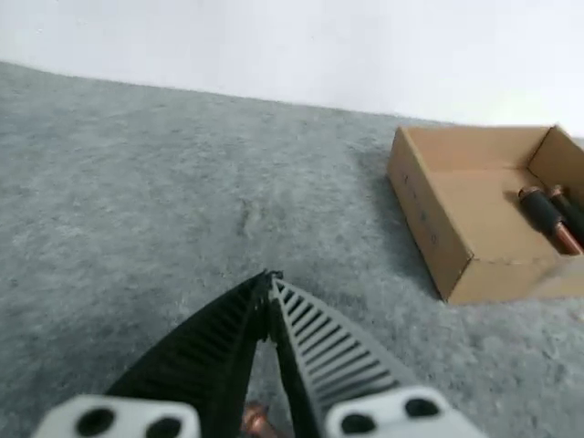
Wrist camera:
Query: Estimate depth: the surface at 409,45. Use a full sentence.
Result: Looking through the camera, the surface at 409,45 is about 0.415m away.
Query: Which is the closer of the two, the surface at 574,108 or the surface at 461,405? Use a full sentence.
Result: Measured from the camera, the closer of the surface at 574,108 and the surface at 461,405 is the surface at 461,405.
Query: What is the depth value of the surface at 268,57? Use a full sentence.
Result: The surface at 268,57 has a depth from the camera of 0.448m.
